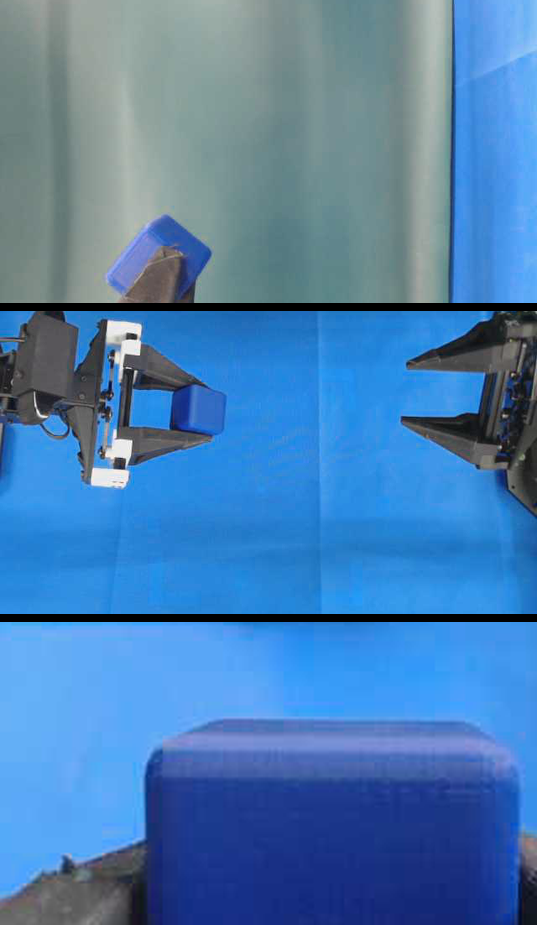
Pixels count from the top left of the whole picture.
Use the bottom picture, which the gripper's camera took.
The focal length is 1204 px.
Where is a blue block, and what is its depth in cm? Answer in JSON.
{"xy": [329, 905], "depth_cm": 13.7}
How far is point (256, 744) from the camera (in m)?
0.14
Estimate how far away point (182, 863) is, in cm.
13.7
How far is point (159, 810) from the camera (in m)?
0.14
